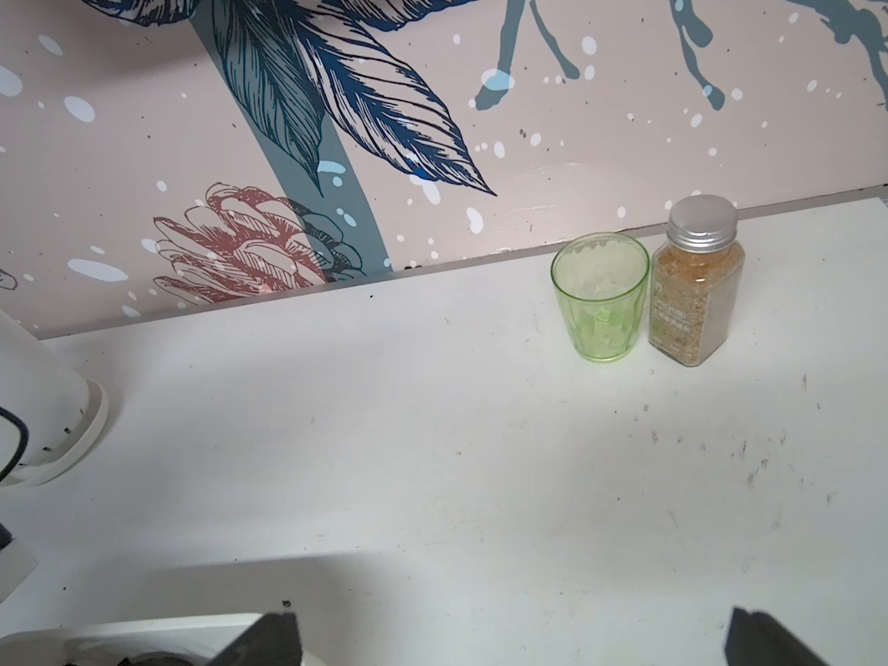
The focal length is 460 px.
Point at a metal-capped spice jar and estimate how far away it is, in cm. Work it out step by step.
Pixel: (700, 255)
Opposite edges: (677, 360), (712, 196)
Size in pixels = sqrt((712 - 677)^2 + (360 - 196)^2) = 168 px
Real size ≈ 11.6 cm
Depth = focal length * real size / size in pixels = 460 * 11.6 / 168 = 31.8 cm
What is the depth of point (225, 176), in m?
0.495
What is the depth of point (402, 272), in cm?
55.1
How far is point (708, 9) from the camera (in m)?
0.397
